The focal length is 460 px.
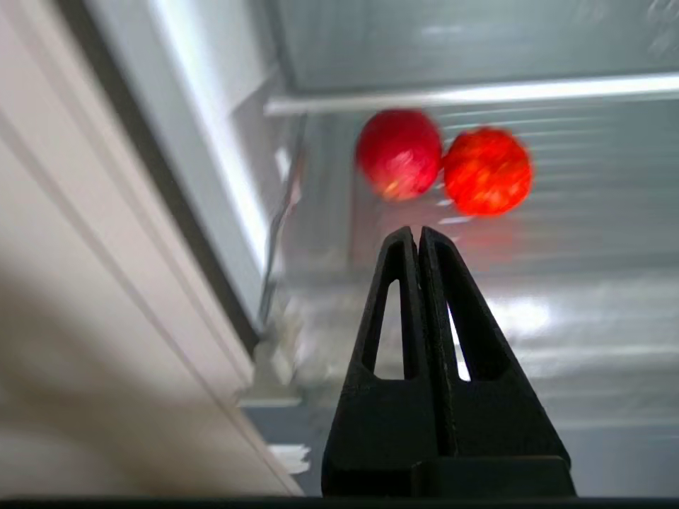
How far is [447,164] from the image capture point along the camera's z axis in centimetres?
37.5

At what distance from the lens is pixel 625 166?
15.56 inches

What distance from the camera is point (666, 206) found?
1.245 feet

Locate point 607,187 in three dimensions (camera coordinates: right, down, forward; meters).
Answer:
(0.241, -0.060, 0.392)

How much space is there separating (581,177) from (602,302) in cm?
11.8

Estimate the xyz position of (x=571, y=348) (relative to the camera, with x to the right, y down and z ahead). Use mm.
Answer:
(187, 76, 355)

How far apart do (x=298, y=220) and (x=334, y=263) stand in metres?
0.056

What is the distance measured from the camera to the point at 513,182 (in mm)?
355

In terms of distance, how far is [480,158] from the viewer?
1.168 feet

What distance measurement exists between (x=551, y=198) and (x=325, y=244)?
0.209 m

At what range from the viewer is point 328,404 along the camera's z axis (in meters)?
0.366

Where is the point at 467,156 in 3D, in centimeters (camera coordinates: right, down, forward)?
(10.3, -7.8, 35.9)

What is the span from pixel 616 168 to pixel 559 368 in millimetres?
190

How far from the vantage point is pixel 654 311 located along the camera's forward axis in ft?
1.139

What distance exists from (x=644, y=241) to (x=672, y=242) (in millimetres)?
22

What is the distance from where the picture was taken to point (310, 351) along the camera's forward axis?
0.402m

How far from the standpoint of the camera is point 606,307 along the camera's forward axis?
1.166 feet

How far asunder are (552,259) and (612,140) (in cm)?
13.1
